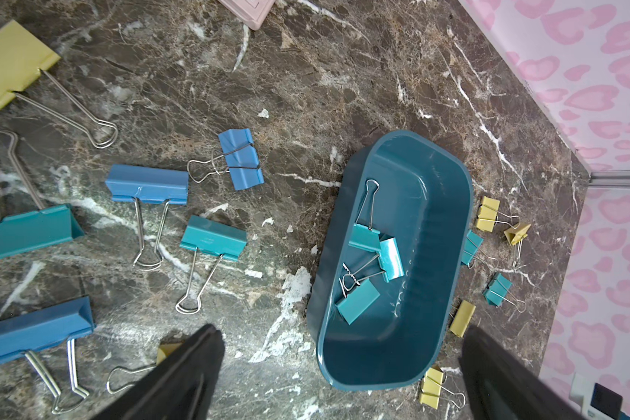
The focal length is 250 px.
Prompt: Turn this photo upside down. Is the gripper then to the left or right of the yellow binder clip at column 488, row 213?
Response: right

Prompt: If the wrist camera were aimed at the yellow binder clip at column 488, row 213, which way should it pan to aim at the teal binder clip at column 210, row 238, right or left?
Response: left

